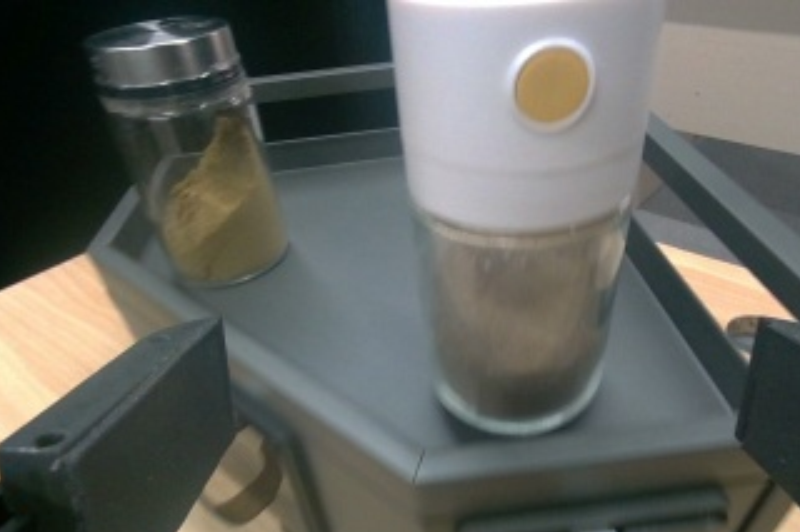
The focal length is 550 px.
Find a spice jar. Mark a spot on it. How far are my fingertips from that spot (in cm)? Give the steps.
Where the fingertips would meet: at (479, 331), depth ≈ 11.2 cm
Spice jar: at (171, 78), depth ≈ 19.3 cm
Ahead = object depth - fingertip depth = 19.3 - 11.2 = 8.1 cm
Right of the fingertips ≈ -10.3 cm
Down from the fingertips ≈ -8.5 cm
Distance = √(ahead² + right² + down²) = √(8.1² + (-10.3)² + (-8.5)²) = 15.6 cm
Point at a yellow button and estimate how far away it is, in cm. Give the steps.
Location: (553, 81)
Edge pixels: (552, 48), (552, 123)
Size in pixels = 123 - 48 = 75 px
Actual size ≈ 1.4 cm
Distance = focal length × actual size / size in pixels = 550 × 1.4 / 75 = 10.3 cm
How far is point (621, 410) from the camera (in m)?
0.173
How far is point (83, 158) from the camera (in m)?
0.631
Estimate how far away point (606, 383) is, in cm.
18.2
